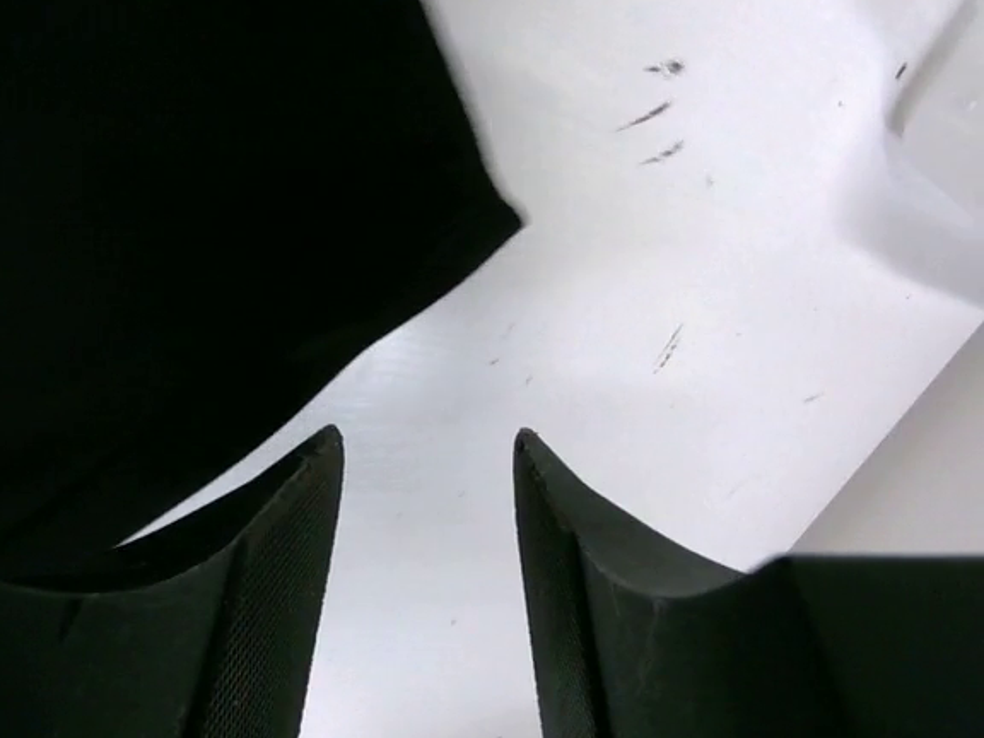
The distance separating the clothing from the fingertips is 3 inches.
